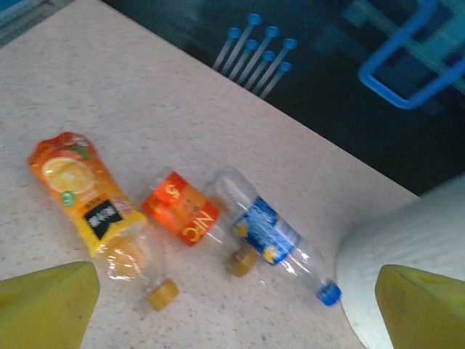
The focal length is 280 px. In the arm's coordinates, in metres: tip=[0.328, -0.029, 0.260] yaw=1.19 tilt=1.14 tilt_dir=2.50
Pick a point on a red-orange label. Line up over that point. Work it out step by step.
Red-orange label: at (181, 211)
Where the gripper would land: (112, 335)
Error right in the picture ≈ 0.035 m
Error up in the picture ≈ 0.119 m
Picture right, in the arm's axes = (cos(yaw), sin(yaw)) = (cos(1.19), sin(1.19)) = (0.372, 0.928)
Picture up, in the arm's axes = (-sin(yaw), cos(yaw)) = (-0.928, 0.372)
Move = error right * picture right + error up * picture up = 0.035 * (0.372, 0.928) + 0.119 * (-0.928, 0.372) = (-0.097, 0.077) m
Target = tip + move = (0.328, -0.029) + (-0.097, 0.077) = (0.231, 0.048) m
Distance to move = sqrt((-0.097)^2 + 0.077^2) = 0.124 m
Already lined up (within 0.02 m)? 0.124 >= 0.02, so no
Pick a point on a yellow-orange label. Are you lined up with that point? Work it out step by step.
Yellow-orange label: at (80, 197)
Where the gripper would land: (112, 335)
Error right in the picture ≈ -0.064 m
Error up in the picture ≈ 0.110 m
Picture right, in the arm's axes = (cos(yaw), sin(yaw)) = (cos(1.19), sin(1.19)) = (0.372, 0.928)
Picture up, in the arm's axes = (-sin(yaw), cos(yaw)) = (-0.928, 0.372)
Move = error right * picture right + error up * picture up = -0.064 * (0.372, 0.928) + 0.110 * (-0.928, 0.372) = (-0.126, -0.018) m
Target = tip + move = (0.328, -0.029) + (-0.126, -0.018) = (0.202, -0.047) m
Distance to move = sqrt((-0.126)^2 + (-0.018)^2) = 0.127 m
Lined up (within 0.02 m)? 0.127 >= 0.02, so no
